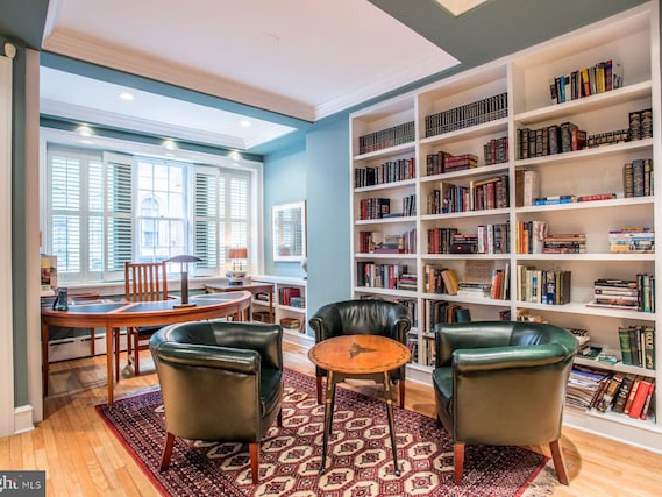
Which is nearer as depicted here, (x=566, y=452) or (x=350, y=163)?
(x=566, y=452)

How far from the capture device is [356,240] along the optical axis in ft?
13.6

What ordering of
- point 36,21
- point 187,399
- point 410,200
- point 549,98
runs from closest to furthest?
point 187,399
point 36,21
point 549,98
point 410,200

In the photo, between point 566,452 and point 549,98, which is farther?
point 549,98

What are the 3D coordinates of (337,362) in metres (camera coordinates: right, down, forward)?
(0.04, 0.67, 2.23)

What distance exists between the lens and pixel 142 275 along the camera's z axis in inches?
191

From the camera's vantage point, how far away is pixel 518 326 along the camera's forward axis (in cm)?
253

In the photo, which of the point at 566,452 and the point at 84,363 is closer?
the point at 566,452

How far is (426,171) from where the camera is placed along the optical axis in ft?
11.6

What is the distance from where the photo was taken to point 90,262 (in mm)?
4819

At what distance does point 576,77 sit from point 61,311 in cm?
433

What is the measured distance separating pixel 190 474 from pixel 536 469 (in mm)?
1934

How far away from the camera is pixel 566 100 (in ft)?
8.89

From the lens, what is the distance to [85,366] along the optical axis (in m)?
4.26

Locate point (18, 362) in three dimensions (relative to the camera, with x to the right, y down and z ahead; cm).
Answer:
(-218, 80, 270)

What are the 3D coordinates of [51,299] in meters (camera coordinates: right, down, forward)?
(-2.50, 0.46, 3.45)

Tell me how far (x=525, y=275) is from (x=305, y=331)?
2953 millimetres

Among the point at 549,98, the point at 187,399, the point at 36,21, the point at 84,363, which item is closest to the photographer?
the point at 187,399

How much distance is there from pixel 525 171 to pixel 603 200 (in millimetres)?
593

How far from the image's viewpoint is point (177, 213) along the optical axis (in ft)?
18.3

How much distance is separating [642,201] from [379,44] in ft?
7.00

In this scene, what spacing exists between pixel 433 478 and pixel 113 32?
359 cm

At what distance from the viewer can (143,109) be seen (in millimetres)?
4461
